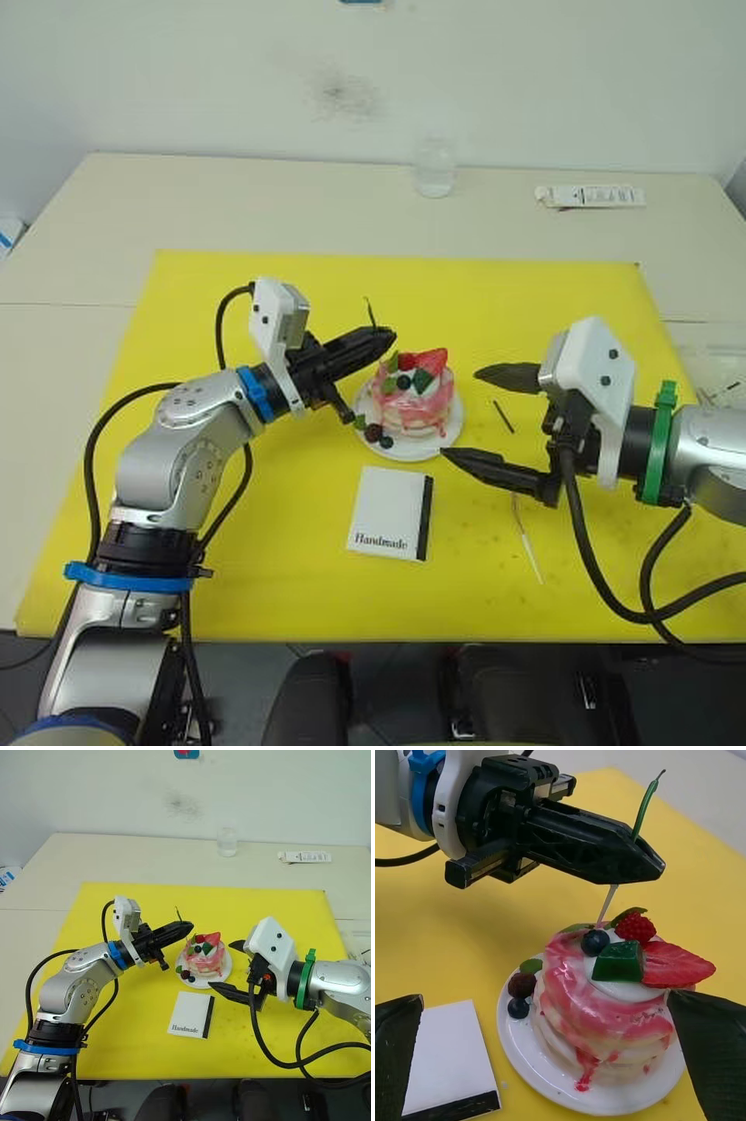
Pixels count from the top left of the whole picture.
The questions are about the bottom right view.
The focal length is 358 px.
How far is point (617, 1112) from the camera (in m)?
0.197
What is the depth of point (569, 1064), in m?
0.201
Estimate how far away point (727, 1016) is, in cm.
7.5
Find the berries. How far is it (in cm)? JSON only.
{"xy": [594, 942], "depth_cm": 18.0}
